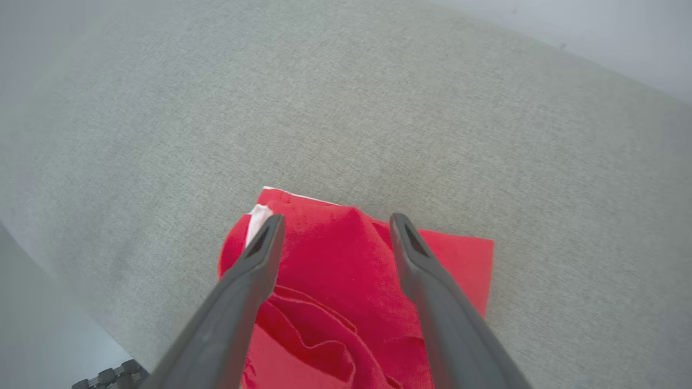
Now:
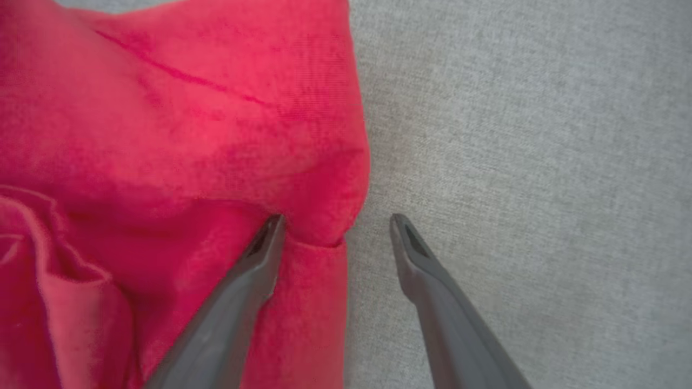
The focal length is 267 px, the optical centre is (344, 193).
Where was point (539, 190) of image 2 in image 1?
[569, 357]
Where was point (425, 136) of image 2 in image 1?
[509, 309]
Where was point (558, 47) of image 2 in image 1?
[588, 275]
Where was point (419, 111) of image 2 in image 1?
[508, 294]
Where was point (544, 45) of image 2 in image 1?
[581, 273]
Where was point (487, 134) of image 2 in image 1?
[544, 317]
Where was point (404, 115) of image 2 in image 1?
[499, 294]
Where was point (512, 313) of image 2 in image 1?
out of view
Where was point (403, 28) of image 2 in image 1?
[504, 244]
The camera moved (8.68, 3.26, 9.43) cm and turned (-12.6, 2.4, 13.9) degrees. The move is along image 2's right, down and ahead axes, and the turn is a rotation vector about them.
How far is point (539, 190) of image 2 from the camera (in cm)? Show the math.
Match in image 1: (569, 357)
Lens distortion: too large to triangulate
Estimated depth ≈ 10.0 cm
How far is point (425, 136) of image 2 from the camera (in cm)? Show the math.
Match in image 1: (509, 309)
Lens distortion: small
Corrected for the turn = (509, 309) rotated by (12.6, -2.4, -13.9) degrees = (501, 205)
Shift in x = 501 - 425 = 76 px
Pixels from centre = 501 - 344 = 157 px
Depth = (focal length × move right - pixels from centre × move ahead) / shift = (267 × 8.68 - 157 × 9.43) / 76 = (2317.56 - 1480.51) / 76 = 837.05 / 76 = 11.0 cm
